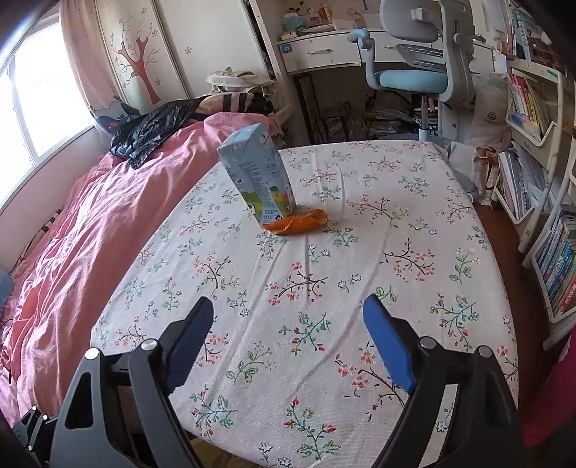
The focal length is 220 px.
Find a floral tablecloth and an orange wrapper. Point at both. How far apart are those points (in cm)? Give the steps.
Floral tablecloth: at (324, 288), depth ≈ 20.0 cm
Orange wrapper: at (297, 225), depth ≈ 25.4 cm
Difference in the image plane ≈ 6.6 cm
Depth difference = 25.4 − 20.0 = 5.4 cm
Distance = √(difference in the image plane² + depth difference²) = √(6.6² + 5.4²) = 8.5 cm
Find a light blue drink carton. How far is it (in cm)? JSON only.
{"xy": [260, 176], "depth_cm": 24.3}
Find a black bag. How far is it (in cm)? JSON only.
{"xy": [155, 130], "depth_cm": 73.5}
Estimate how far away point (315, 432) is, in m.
0.110
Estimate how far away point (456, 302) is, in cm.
14.5
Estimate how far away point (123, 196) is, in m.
0.420
